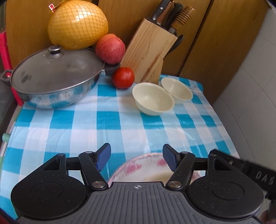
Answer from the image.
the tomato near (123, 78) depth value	13.7 inches
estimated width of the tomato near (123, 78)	2.7 inches
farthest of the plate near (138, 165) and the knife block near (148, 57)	the knife block
